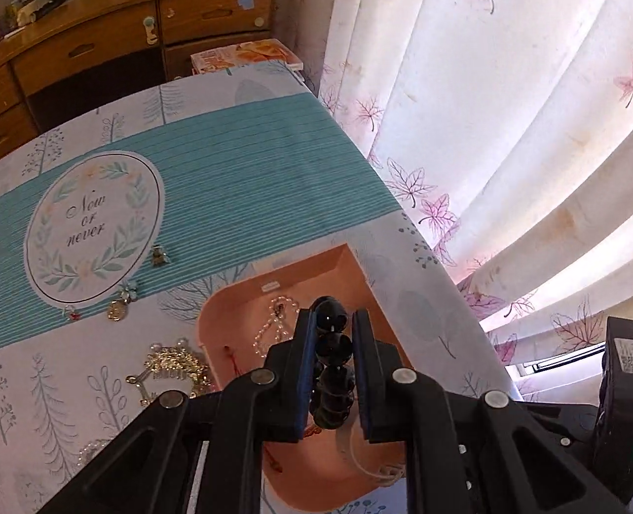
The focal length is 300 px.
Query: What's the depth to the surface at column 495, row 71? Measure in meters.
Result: 0.254 meters
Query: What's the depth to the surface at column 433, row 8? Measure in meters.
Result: 0.265 meters
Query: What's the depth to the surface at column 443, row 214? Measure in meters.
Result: 0.501 meters
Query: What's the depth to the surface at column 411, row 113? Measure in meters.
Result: 0.399 meters
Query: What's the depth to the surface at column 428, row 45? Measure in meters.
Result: 0.310 meters
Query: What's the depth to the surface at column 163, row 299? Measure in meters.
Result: 0.244 meters
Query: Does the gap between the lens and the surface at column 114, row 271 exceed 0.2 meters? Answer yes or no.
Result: Yes
